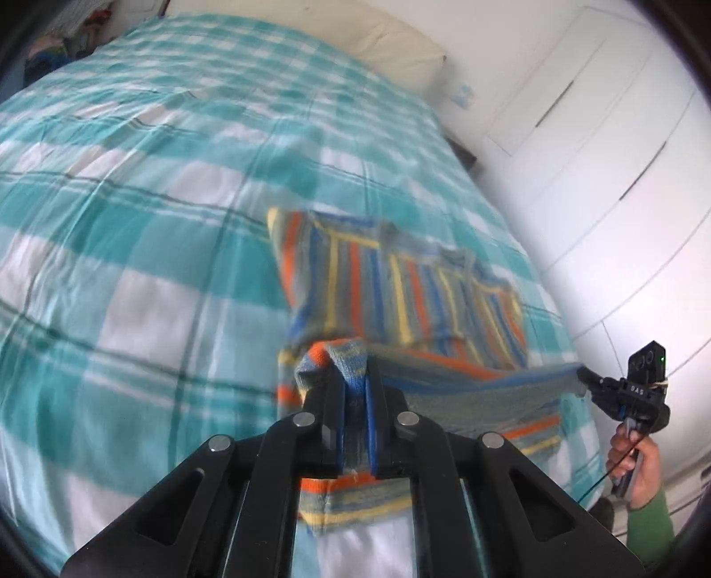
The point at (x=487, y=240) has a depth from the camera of 521 millimetres.
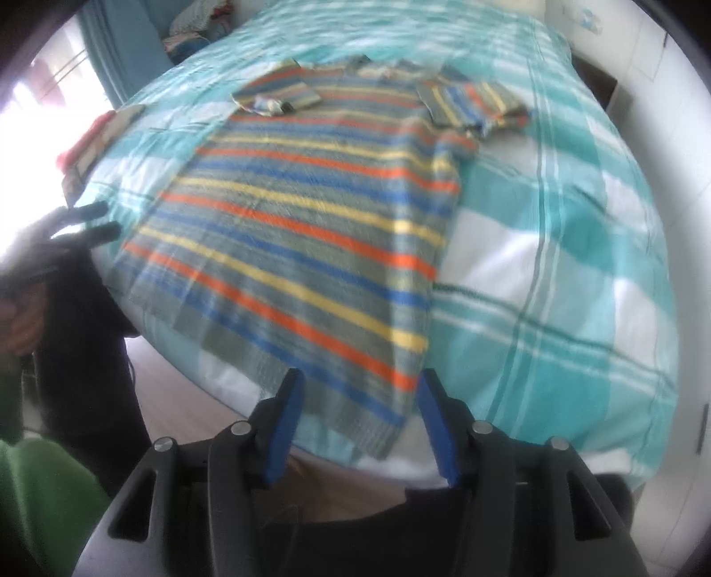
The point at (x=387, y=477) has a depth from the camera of 168 millimetres.
